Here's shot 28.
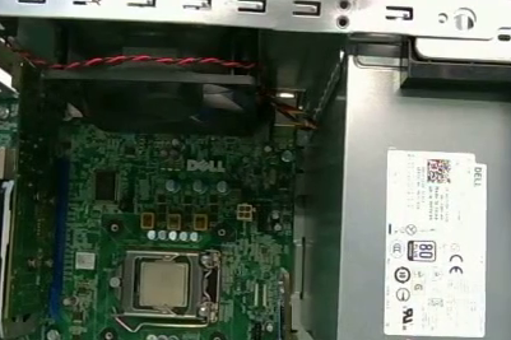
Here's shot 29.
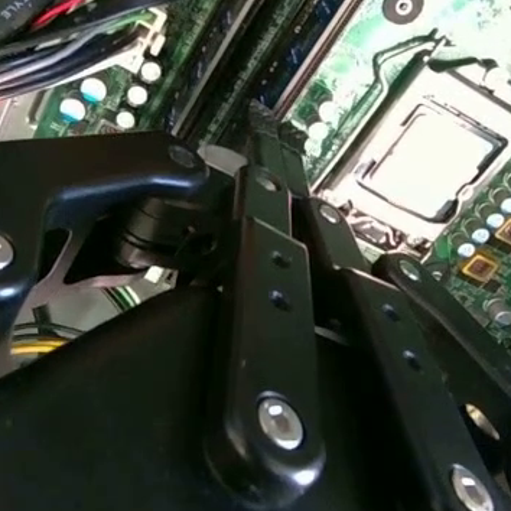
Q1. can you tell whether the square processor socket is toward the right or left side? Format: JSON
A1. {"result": "right"}

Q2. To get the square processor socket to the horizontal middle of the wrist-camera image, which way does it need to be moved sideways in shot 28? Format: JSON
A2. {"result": "right"}

